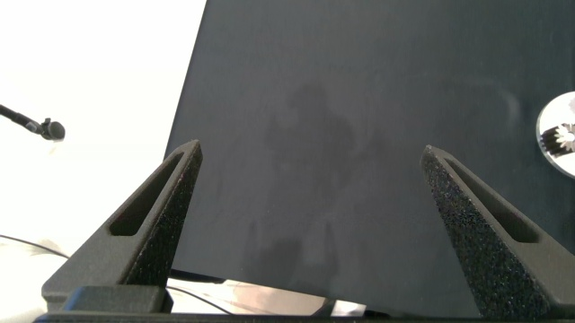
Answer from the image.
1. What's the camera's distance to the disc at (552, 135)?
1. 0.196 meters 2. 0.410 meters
2. 0.410 meters
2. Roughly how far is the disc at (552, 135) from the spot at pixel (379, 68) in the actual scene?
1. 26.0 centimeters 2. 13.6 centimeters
1. 26.0 centimeters
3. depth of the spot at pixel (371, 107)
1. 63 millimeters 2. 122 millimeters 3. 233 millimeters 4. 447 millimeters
4. 447 millimeters
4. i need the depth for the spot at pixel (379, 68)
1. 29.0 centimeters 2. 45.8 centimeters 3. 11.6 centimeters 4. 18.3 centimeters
2. 45.8 centimeters
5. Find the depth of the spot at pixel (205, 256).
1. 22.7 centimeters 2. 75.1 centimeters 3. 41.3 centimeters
3. 41.3 centimeters
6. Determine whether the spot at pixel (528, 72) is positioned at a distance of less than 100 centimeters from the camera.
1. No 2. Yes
2. Yes
